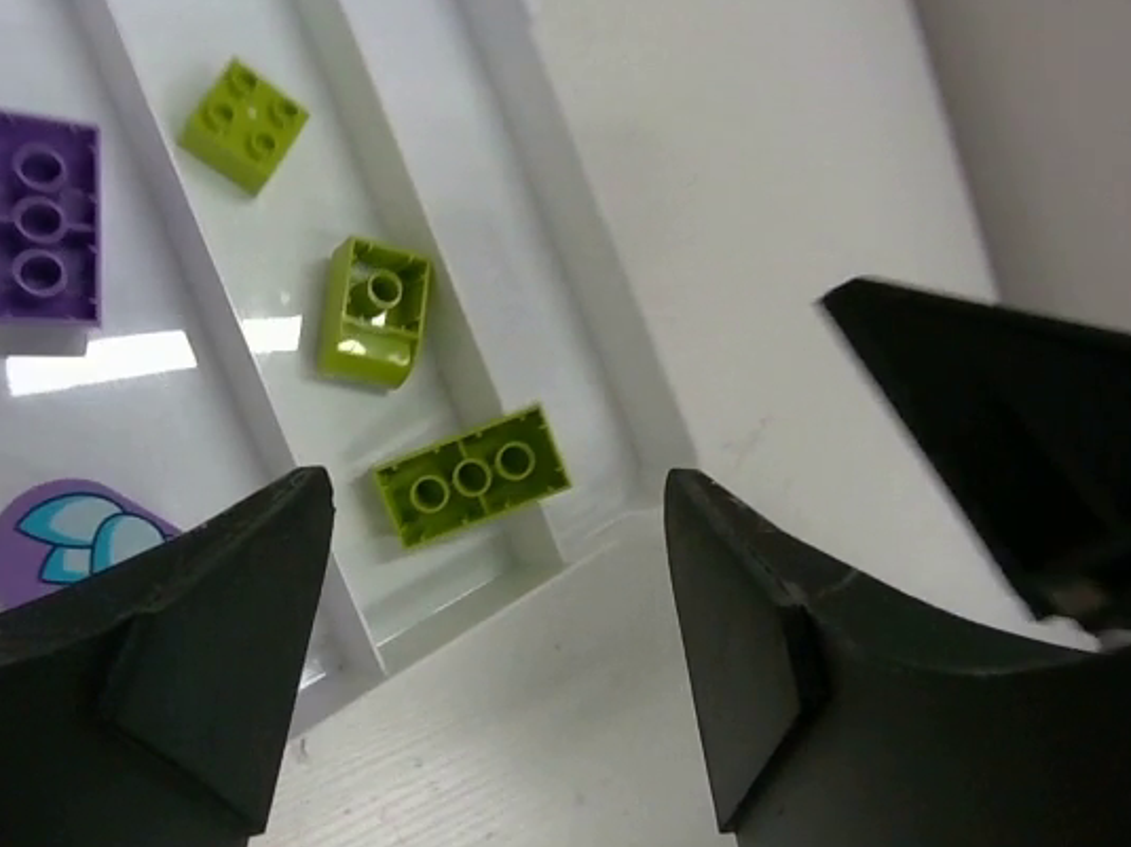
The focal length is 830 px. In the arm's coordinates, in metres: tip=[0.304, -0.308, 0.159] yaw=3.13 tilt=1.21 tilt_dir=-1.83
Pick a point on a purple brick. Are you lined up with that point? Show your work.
Purple brick: pixel (36, 161)
Going straight down, the gripper lands at: (271, 542)
Offset right in the picture: about -0.083 m
Offset up in the picture: about 0.107 m
Picture right, in the arm's axes = (cos(yaw), sin(yaw)) = (cos(3.13), sin(3.13)) = (-1.000, 0.012)
Picture up, in the arm's axes = (-sin(yaw), cos(yaw)) = (-0.012, -1.000)
Move = offset right * picture right + offset up * picture up = -0.083 * (-1.000, 0.012) + 0.107 * (-0.012, -1.000) = (0.082, -0.108) m
Goal = tip + move = (0.304, -0.308) + (0.082, -0.108) = (0.386, -0.416) m
Length of the move = sqrt(0.082^2 + (-0.108)^2) = 0.136 m
Lined up (within 0.02 m)? 0.136 >= 0.02, so no
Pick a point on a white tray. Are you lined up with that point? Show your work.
White tray: pixel (98, 9)
Going straight down, the gripper lands at: (271, 542)
Offset right in the picture: about -0.074 m
Offset up in the picture: about 0.161 m
Picture right, in the arm's axes = (cos(yaw), sin(yaw)) = (cos(3.13), sin(3.13)) = (-1.000, 0.012)
Picture up, in the arm's axes = (-sin(yaw), cos(yaw)) = (-0.012, -1.000)
Move = offset right * picture right + offset up * picture up = -0.074 * (-1.000, 0.012) + 0.161 * (-0.012, -1.000) = (0.072, -0.162) m
Goal = tip + move = (0.304, -0.308) + (0.072, -0.162) = (0.376, -0.470) m
Length of the move = sqrt(0.072^2 + (-0.162)^2) = 0.177 m
Lined up (within 0.02 m)? 0.177 >= 0.02, so no
